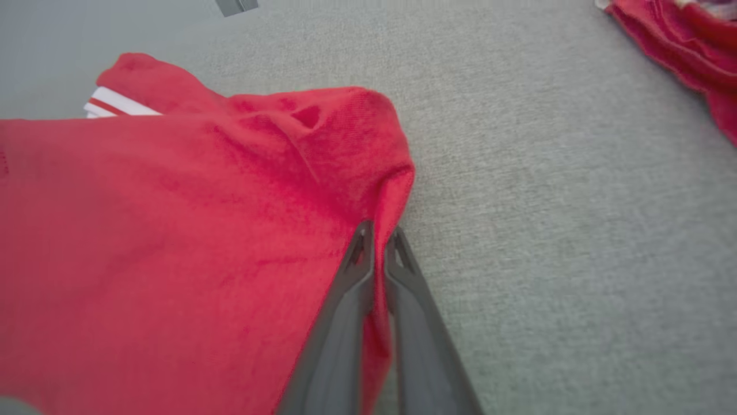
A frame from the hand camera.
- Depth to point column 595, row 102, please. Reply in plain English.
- The z-distance from the camera to point column 595, row 102 is 0.129 m.
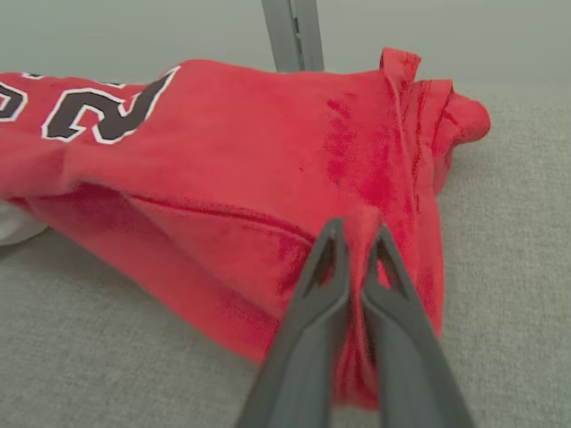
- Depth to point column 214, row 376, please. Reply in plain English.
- The z-distance from the camera to point column 214, row 376 is 0.167 m.
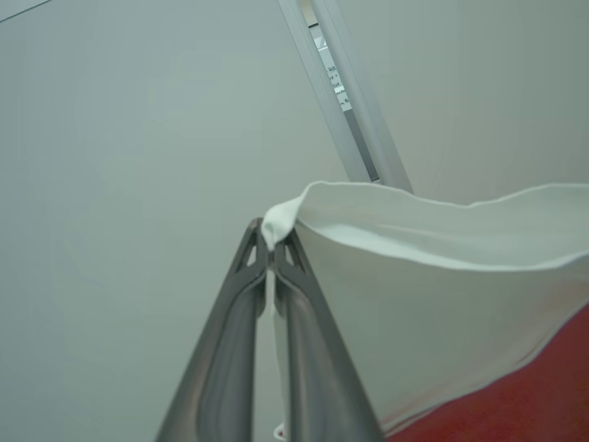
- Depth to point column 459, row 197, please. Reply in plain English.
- The z-distance from the camera to point column 459, row 197 is 0.469 m.
